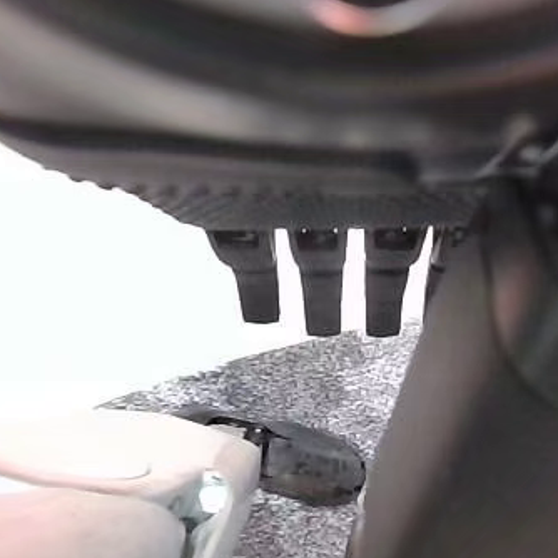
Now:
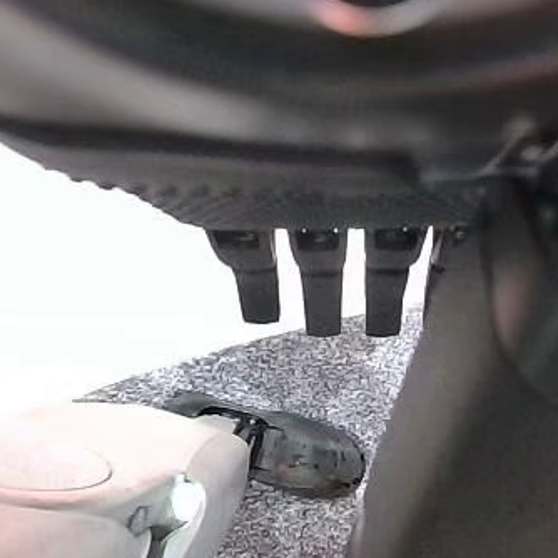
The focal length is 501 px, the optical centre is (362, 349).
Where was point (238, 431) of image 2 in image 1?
[247, 438]
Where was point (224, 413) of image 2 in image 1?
[231, 423]
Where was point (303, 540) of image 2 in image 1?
[306, 547]
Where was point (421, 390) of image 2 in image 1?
on the gripper
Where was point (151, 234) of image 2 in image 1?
[159, 253]
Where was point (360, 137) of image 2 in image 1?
on the gripper
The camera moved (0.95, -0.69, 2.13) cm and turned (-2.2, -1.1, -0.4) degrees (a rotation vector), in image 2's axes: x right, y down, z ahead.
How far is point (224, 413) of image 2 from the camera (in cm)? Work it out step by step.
Match in image 1: (231, 423)
Lens distortion: small
With the camera's turn undone = (231, 423) rotated by (2.2, 1.1, 0.4) degrees = (241, 402)
Disparity in x = 241 - 224 = 17 px
Pixels from centre = 241 - 362 = -121 px
Depth = (focal length * move right - pixels from centre * move ahead) / disparity = (501 * 0.95 - (-121) * 2.13) / 17 = (475.95 - (-257.73)) / 17 = 733.68 / 17 = 43.2 cm
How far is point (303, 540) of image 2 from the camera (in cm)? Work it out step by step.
Match in image 1: (306, 547)
Lens distortion: small
With the camera's turn undone = (306, 547) rotated by (2.2, 1.1, 0.4) degrees = (315, 524)
Disparity in y = 524 - 540 = -16 px
Pixels from centre = 524 - 349 = 175 px
Depth = (focal length * move down - pixels from centre * move ahead) / disparity = (501 * (-0.69) - 175 * 2.13) / (-16) = (-345.69 - 372.75) / (-16) = -718.44 / (-16) = 44.9 cm
